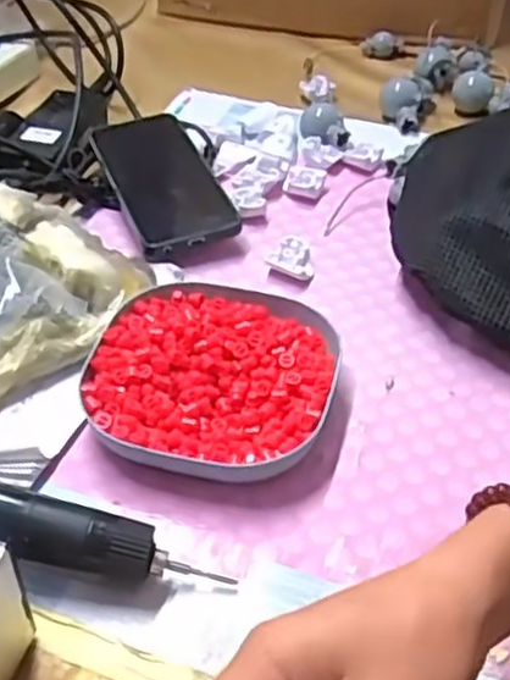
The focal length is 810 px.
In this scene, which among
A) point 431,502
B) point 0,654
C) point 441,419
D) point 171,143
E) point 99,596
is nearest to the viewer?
point 0,654

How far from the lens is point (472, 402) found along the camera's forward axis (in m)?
0.496

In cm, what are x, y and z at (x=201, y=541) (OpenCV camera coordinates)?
(-2.8, 10.7, 42.4)

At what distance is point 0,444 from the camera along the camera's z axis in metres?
0.454

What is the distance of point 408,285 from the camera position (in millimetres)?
571

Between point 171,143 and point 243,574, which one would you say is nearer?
point 243,574

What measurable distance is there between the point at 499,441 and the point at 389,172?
270mm

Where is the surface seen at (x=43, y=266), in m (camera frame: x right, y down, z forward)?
(-0.139, -0.048, 0.530)

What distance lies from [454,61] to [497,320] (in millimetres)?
408

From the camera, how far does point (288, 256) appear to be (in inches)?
23.28

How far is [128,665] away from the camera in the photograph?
1.204 ft

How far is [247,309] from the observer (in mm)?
513

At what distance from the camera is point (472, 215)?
1.746 feet

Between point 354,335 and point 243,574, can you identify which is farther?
point 354,335

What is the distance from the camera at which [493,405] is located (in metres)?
0.493

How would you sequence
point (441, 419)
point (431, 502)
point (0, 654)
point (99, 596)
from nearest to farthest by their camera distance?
point (0, 654) < point (99, 596) < point (431, 502) < point (441, 419)

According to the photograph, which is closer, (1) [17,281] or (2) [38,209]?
(1) [17,281]

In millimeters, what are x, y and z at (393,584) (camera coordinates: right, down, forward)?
(45, 80, 266)

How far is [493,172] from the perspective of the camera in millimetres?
556

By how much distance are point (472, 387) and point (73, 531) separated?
0.849ft

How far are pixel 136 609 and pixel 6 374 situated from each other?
167mm

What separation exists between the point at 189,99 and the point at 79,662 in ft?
1.931

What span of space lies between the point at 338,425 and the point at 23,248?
0.238 metres
